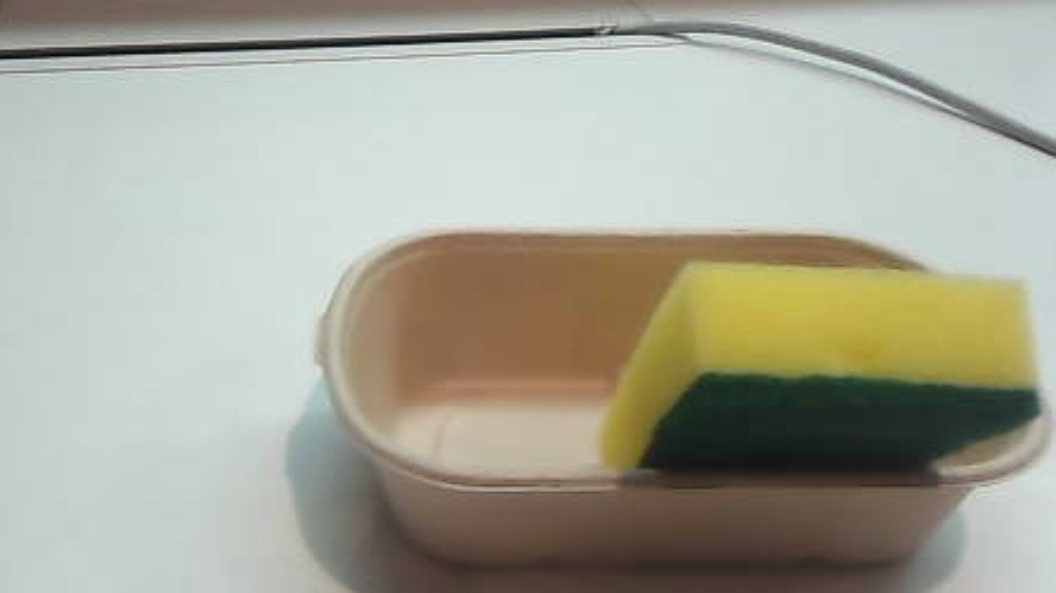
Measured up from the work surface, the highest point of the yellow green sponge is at 10cm.
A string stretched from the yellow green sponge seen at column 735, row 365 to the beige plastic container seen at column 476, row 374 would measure 14cm.
